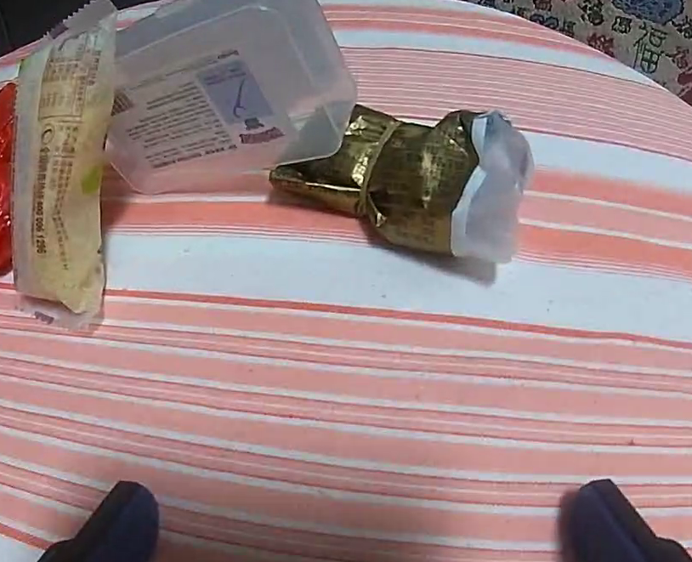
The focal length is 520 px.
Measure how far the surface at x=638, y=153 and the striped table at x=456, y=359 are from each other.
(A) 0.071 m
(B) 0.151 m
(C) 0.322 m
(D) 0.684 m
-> B
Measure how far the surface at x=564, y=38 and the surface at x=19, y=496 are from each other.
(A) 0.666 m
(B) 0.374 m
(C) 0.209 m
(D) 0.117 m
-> B
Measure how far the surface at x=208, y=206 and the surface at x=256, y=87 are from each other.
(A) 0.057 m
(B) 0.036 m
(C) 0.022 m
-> A
